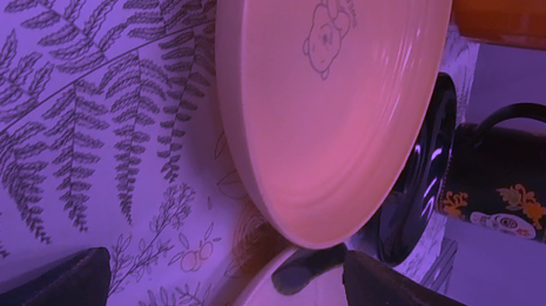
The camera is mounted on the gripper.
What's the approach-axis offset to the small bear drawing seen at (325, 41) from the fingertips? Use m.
0.115

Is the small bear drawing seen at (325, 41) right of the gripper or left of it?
right

